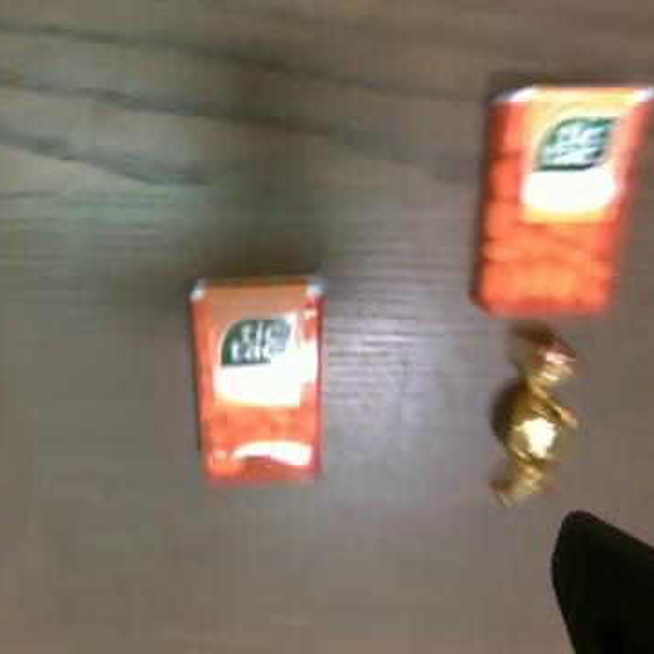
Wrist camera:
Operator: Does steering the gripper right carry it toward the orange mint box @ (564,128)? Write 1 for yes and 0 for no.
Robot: 1
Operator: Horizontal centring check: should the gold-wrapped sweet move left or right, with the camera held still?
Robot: left
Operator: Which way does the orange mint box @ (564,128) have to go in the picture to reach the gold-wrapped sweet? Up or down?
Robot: down
